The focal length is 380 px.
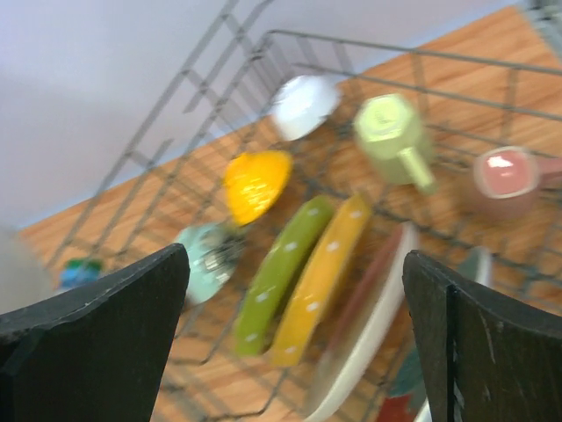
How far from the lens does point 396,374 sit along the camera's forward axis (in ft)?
1.442

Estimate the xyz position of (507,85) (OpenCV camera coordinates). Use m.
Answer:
(0.337, -0.186, 0.531)

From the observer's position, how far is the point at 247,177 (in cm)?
52.8

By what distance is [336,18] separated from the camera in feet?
1.922

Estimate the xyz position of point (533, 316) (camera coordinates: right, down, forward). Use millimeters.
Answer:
(54, 23, 77)

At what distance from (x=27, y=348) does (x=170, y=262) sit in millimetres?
66

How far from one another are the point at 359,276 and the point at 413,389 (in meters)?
0.170

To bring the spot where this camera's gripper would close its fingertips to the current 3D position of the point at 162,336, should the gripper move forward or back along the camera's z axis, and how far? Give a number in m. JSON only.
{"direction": "back", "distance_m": 0.021}

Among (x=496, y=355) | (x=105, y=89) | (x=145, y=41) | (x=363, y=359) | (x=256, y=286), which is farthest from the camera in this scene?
(x=105, y=89)

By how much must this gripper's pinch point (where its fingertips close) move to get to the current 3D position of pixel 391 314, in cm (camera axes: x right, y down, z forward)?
(7.5, 5.8, 12.1)

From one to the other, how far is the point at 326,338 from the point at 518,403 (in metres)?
0.436

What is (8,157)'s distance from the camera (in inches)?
28.58

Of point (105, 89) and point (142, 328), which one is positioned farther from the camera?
point (105, 89)

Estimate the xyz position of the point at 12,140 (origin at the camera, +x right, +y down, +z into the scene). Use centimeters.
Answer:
(-47.2, -12.5, 69.4)

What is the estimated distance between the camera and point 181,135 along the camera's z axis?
2.448 ft

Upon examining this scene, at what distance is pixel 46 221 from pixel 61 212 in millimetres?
43

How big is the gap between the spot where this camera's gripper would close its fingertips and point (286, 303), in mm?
210

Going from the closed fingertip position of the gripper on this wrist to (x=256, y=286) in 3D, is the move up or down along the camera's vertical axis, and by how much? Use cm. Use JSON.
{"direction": "down", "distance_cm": 4.9}

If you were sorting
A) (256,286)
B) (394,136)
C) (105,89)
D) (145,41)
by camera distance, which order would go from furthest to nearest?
(105,89)
(145,41)
(394,136)
(256,286)

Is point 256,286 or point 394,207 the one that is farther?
point 394,207

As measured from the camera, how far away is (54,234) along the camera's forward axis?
84.6 cm

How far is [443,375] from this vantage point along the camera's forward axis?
0.327ft

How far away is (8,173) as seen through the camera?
760mm

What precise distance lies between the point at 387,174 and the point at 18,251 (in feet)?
2.743

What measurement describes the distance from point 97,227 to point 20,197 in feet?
0.599

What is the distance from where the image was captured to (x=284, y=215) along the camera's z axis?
0.599 metres
